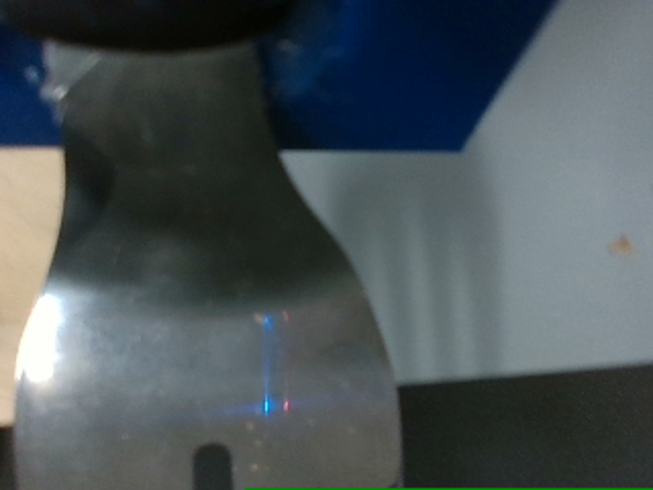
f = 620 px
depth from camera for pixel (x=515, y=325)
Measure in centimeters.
~16.8 cm

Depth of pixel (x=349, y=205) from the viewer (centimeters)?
~15.3 cm

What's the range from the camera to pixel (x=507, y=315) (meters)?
~0.167 m

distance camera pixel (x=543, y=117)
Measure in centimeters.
~13.9 cm

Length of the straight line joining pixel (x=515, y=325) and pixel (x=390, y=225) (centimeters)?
~4.6 cm

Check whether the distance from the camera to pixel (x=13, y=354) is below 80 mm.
Nope

